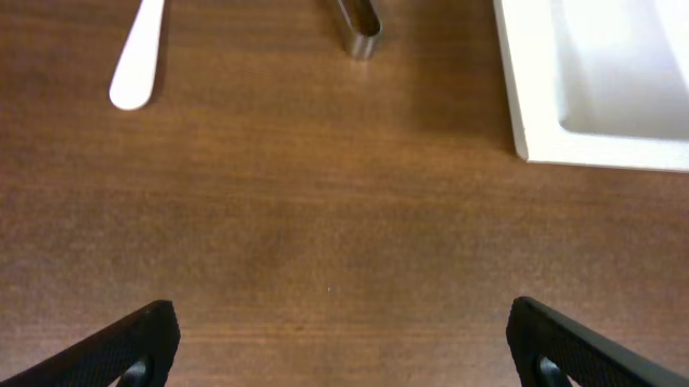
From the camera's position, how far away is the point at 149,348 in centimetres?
8.2

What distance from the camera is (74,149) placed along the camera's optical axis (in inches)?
7.33

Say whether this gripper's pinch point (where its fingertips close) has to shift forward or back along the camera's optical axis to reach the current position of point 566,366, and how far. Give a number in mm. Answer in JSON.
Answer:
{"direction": "back", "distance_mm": 24}

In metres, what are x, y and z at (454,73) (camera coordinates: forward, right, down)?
(0.224, 0.070, -0.078)

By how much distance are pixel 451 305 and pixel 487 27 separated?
187 millimetres

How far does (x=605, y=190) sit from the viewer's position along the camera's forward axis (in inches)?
8.11

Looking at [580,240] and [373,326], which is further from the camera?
[580,240]

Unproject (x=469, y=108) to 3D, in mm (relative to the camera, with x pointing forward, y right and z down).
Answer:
(216, 77, -54)

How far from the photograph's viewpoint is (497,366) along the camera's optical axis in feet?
0.559

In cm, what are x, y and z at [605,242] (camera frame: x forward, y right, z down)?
(19.6, 14.7, 2.7)

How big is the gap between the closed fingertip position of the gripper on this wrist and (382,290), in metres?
0.085

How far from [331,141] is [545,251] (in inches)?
5.26

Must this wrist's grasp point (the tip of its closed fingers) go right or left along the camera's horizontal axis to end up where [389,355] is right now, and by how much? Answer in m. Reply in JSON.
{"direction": "right", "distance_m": 0.022}

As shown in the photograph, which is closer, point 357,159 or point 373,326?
point 373,326

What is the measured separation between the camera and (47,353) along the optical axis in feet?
0.511

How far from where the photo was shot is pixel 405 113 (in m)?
0.211

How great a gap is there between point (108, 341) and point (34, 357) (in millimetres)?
132

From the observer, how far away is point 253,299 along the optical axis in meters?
0.170

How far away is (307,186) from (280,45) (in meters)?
0.096

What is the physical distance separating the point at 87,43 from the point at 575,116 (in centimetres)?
30.2

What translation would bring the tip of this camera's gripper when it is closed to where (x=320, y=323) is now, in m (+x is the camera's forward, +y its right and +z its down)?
(0.074, -0.011, 0.029)

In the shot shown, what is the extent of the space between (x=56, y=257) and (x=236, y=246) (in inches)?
3.39

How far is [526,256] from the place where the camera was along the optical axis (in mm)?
189

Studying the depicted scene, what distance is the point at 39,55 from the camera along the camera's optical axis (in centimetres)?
20.2

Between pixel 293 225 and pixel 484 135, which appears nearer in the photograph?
pixel 293 225
